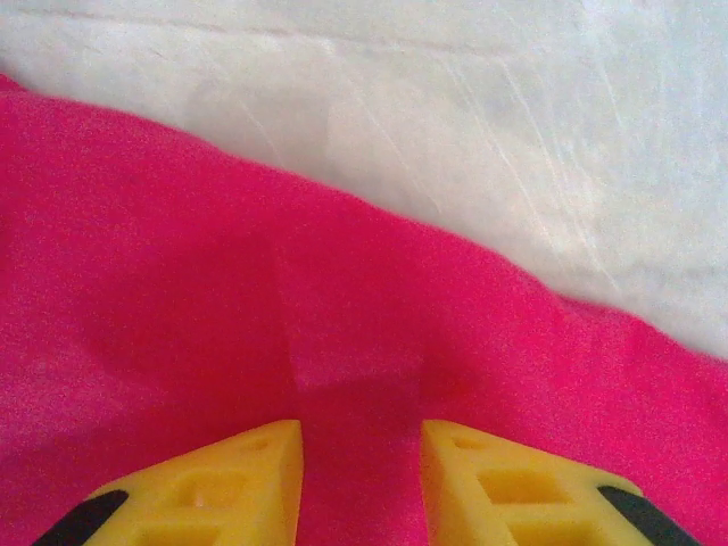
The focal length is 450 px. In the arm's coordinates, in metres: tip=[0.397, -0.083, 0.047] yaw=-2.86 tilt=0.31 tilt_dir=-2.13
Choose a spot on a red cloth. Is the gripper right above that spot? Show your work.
Red cloth: at (198, 296)
Spot straight below the gripper: (351, 420)
Error right in the picture ≈ -0.031 m
Error up in the picture ≈ 0.030 m
Picture right, in the arm's axes = (cos(yaw), sin(yaw)) = (cos(-2.86), sin(-2.86)) = (-0.961, -0.278)
Picture up, in the arm's axes = (-sin(yaw), cos(yaw)) = (0.278, -0.961)
Move = error right · picture right + error up · picture up = -0.031 · (-0.961, -0.278) + 0.030 · (0.278, -0.961) = (0.038, -0.020) m
Goal = tip + move = (0.397, -0.083) + (0.038, -0.020) = (0.435, -0.103) m
Distance to move = √(0.038² + (-0.020)²) = 0.043 m
Lined up (within 0.02 m)? 0.043 ≥ 0.02, so no
